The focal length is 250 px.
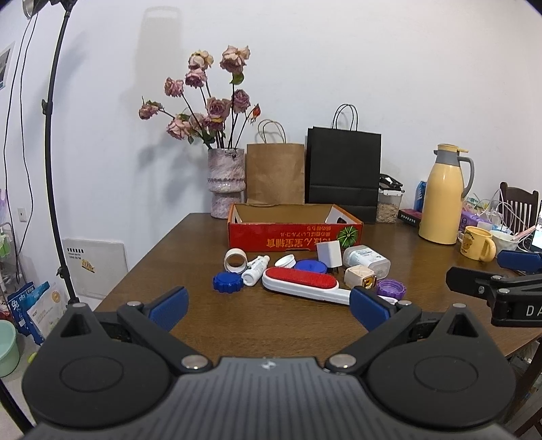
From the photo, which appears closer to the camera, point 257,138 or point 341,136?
point 341,136

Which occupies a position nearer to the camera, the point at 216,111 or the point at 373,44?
the point at 216,111

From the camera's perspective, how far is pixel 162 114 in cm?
86.2

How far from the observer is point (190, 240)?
662 millimetres

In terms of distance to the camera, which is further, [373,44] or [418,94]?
[418,94]

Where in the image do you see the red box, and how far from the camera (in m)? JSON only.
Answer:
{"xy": [294, 237], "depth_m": 0.589}

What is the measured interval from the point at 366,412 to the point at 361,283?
1.332 ft

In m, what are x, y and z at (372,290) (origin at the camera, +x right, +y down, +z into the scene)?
(0.190, 0.119, 0.428)

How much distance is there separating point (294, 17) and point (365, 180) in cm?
71.6

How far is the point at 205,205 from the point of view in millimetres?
969

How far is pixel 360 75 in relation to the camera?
2.699ft

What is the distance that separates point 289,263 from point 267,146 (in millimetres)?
516

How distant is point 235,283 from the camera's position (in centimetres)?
42.0

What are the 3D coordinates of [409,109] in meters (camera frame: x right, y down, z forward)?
(0.582, -0.483, 0.858)

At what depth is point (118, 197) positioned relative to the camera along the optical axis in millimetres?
952

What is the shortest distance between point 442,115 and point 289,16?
0.78 metres

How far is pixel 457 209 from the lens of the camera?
0.63 meters

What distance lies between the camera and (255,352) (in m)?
0.29

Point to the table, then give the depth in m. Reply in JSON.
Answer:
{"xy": [189, 250], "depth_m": 0.588}
